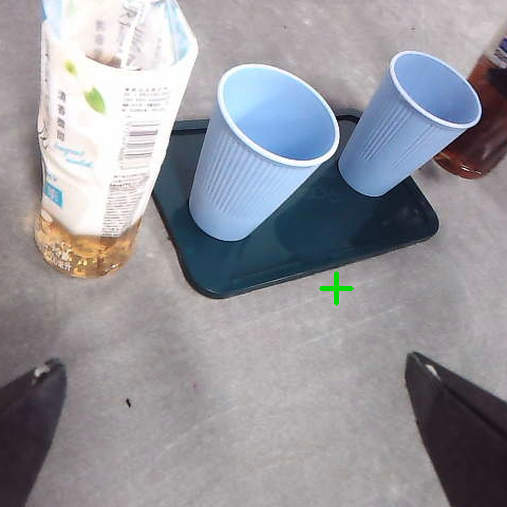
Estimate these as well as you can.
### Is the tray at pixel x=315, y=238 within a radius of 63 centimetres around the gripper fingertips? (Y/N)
Y

